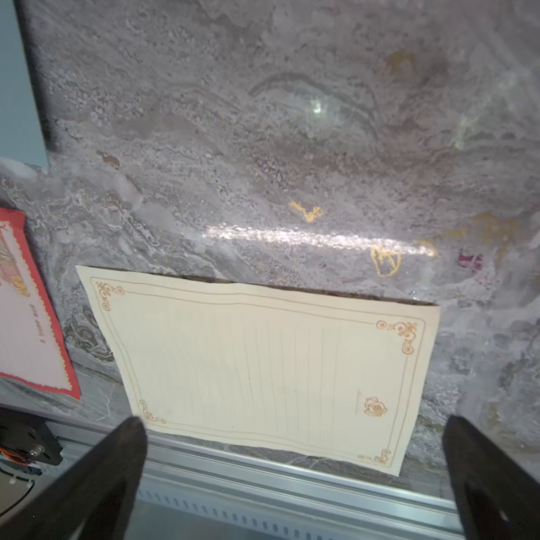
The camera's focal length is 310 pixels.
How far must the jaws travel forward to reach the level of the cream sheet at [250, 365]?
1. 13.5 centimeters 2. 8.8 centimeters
2.

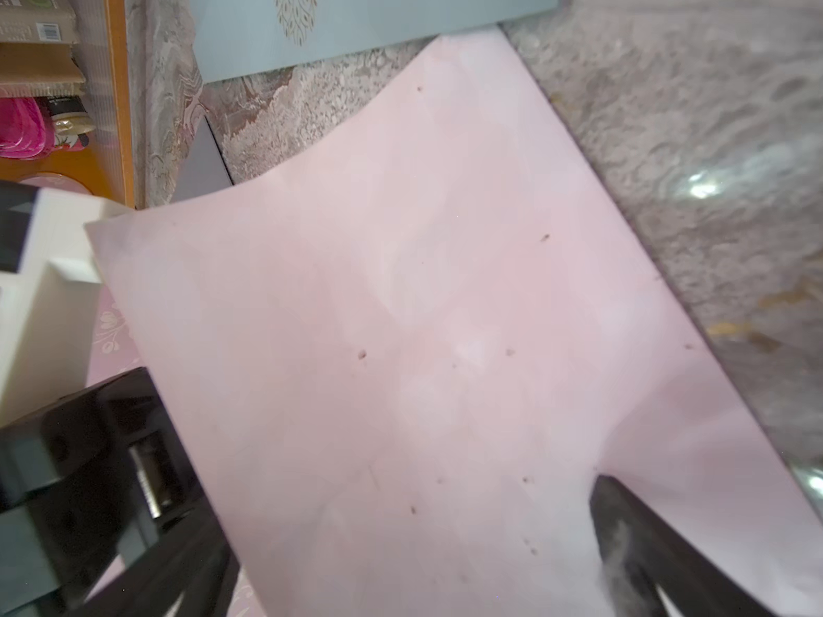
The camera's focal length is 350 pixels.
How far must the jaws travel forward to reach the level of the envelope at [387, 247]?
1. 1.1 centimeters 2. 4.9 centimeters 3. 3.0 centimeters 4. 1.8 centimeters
2.

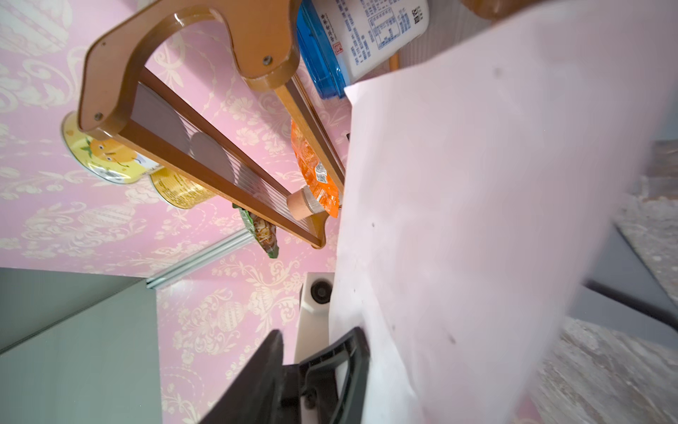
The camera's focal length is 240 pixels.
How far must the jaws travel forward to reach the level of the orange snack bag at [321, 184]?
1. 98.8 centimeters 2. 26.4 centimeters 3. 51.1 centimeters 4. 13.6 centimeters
2.

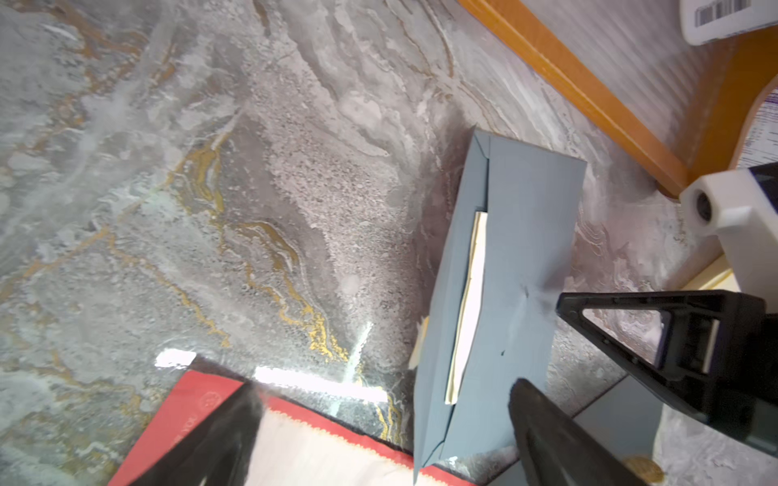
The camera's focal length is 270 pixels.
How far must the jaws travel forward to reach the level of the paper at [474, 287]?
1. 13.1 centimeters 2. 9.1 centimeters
2.

